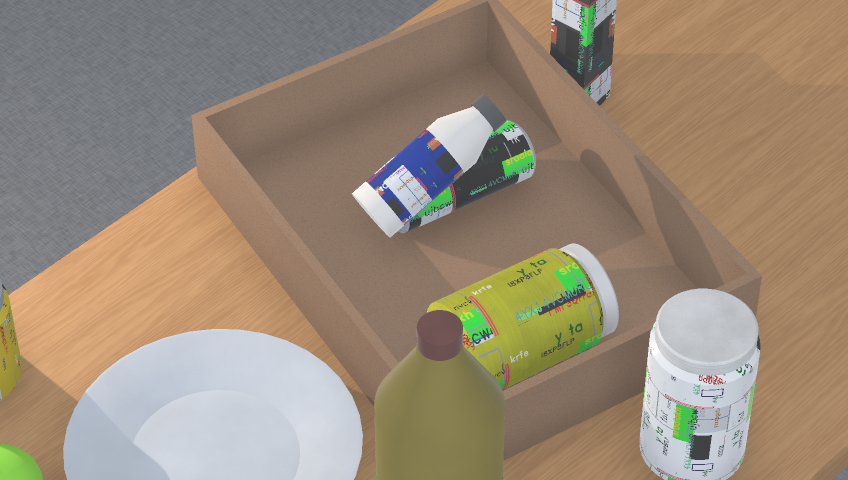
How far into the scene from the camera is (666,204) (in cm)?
197.3

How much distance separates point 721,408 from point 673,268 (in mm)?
249

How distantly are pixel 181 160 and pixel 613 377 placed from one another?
1177 mm

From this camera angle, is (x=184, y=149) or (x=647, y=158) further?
(x=184, y=149)

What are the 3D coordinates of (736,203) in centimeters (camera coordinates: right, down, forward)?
(26.8, -3.1, 205.4)

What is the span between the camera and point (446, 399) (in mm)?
1562

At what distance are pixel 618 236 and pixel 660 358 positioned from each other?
276 millimetres

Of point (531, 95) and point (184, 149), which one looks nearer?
point (531, 95)

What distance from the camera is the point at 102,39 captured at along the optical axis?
3.094 meters

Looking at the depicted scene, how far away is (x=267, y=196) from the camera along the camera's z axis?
2058mm

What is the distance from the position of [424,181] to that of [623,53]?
12.81 inches

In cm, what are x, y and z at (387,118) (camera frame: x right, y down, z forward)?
(-3.2, -10.8, 212.3)

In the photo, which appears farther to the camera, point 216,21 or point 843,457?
point 216,21

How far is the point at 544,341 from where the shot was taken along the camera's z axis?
1.866 m

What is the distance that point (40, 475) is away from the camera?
1808 mm

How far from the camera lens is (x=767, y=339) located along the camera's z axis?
76.73 inches

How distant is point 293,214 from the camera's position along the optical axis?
2.043 meters
